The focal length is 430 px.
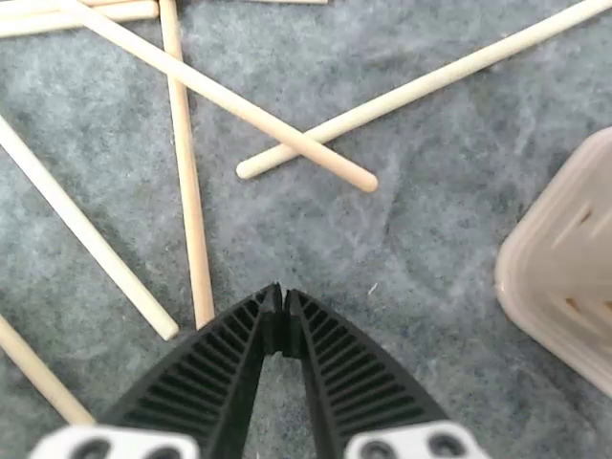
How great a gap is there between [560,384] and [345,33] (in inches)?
5.05

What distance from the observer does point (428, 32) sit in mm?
145

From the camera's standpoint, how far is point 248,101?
0.480ft

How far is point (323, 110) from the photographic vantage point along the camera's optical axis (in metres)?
0.14

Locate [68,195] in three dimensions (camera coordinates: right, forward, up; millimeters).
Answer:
(-78, 146, 10)

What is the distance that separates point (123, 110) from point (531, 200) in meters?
0.14

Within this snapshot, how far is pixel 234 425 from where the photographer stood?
0.09 metres

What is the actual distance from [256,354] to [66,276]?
0.07 m

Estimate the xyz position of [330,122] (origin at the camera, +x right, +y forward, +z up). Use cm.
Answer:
(0.9, 14.2, 3.4)

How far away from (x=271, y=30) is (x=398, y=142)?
0.06 m

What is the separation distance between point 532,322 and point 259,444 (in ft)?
0.29

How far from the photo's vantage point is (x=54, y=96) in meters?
0.15

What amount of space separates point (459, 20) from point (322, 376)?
0.401 ft

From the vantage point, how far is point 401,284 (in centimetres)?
13.4

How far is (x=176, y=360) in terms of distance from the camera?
0.10m

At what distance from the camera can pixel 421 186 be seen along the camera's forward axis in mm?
138

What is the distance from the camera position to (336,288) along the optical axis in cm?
13.5

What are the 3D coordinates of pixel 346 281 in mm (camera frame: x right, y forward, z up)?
(14, 136, -18)
